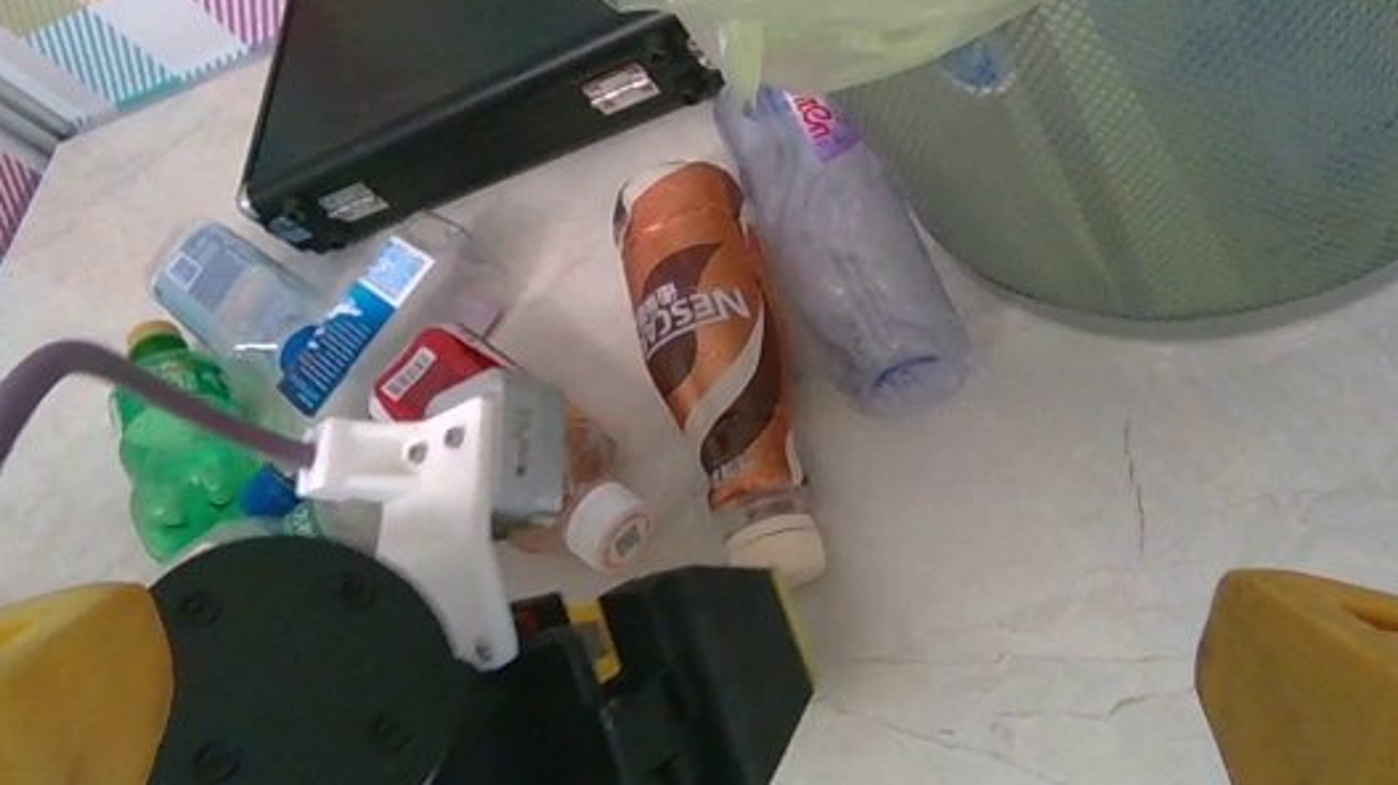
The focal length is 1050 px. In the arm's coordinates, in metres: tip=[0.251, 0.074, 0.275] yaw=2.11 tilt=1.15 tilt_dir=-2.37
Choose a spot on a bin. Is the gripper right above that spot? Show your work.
Bin: at (1261, 54)
Where the gripper would land: below the picture
Gap right in the picture ~ 0.084 m
Gap up in the picture ~ 0.134 m
Picture right, in the arm's axes = (cos(yaw), sin(yaw)) = (cos(2.11), sin(2.11)) = (-0.513, 0.858)
Picture up, in the arm's axes = (-sin(yaw), cos(yaw)) = (-0.858, -0.513)
Move = gap right * picture right + gap up * picture up = 0.084 * (-0.513, 0.858) + 0.134 * (-0.858, -0.513) = (-0.158, 0.003) m
Goal = tip + move = (0.251, 0.074) + (-0.158, 0.003) = (0.093, 0.077) m
Length of the move = sqrt((-0.158)**2 + 0.003**2) = 0.158 m
Lined up (within 0.02 m)? 0.158 >= 0.02, so no
